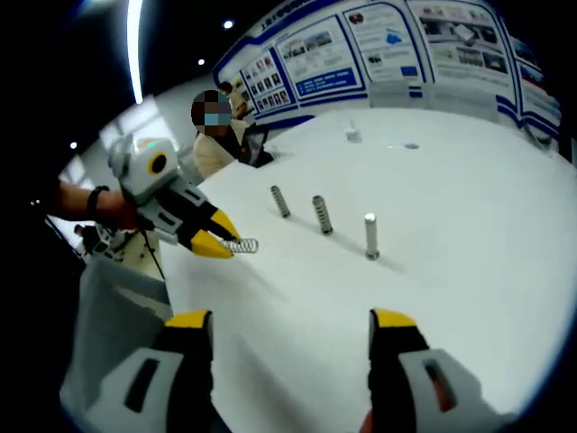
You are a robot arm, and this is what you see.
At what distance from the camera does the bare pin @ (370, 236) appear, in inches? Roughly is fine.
7 inches.
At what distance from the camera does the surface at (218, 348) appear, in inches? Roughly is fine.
7 inches.
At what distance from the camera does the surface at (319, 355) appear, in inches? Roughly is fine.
6 inches.
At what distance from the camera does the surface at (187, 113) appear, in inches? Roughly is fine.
133 inches.
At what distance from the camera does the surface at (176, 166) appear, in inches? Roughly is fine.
8 inches.
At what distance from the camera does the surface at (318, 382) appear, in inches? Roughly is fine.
5 inches.
